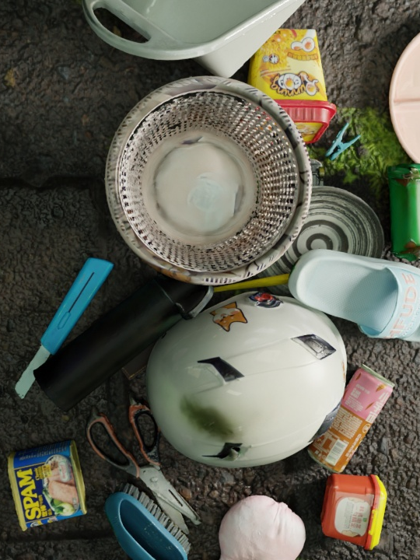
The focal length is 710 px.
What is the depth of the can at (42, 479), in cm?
94.2
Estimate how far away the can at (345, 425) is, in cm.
99.6
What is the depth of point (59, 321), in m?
0.935
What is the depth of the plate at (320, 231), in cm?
96.2
